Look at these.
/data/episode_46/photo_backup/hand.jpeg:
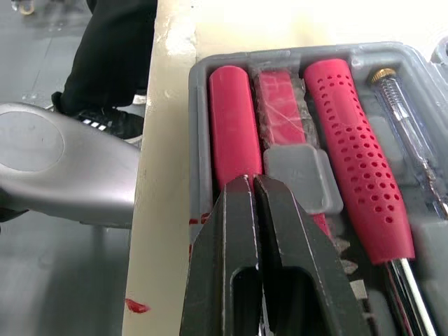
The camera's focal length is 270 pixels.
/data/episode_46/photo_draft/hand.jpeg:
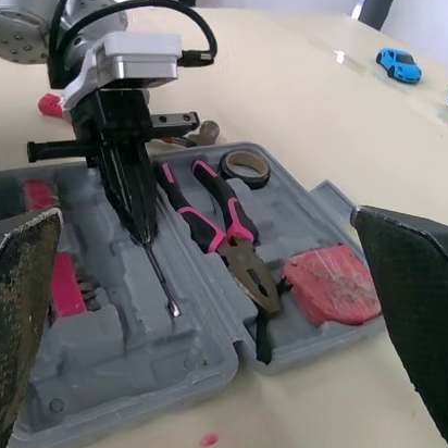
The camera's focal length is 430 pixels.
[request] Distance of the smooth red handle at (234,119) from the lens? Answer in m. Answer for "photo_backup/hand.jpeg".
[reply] About 0.113 meters
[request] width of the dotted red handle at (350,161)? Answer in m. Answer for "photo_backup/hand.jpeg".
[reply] About 0.020 meters
